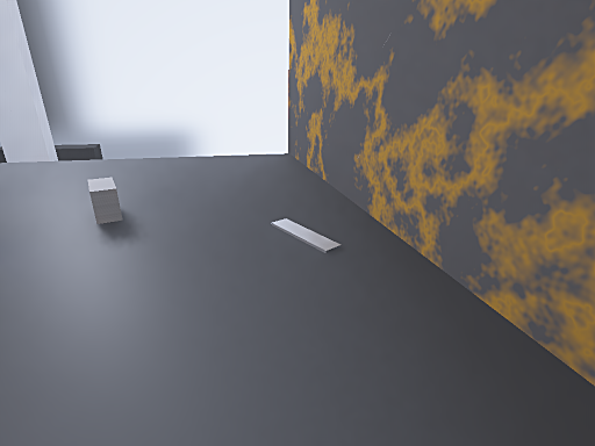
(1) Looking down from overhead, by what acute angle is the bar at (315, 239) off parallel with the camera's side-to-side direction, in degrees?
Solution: 50°
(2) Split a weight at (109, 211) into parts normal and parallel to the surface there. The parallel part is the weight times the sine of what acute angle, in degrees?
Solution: 90°
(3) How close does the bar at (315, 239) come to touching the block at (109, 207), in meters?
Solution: 0.193 m
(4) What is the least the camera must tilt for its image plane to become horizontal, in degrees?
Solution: 68°
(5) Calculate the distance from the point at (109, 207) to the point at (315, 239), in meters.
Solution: 0.261 m
